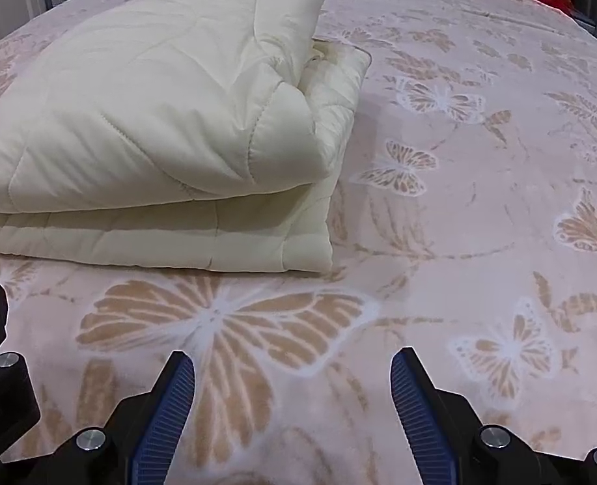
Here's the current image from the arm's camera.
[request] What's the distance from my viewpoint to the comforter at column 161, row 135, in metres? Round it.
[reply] 0.16 metres
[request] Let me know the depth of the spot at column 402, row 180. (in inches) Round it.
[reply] 12 inches
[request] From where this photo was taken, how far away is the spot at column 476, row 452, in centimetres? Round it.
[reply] 7 centimetres
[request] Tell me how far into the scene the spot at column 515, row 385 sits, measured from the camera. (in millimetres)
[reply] 186 millimetres
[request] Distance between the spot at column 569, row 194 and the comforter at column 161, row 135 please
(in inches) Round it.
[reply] 13 inches
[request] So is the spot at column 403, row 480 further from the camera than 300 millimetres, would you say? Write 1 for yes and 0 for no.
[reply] 0
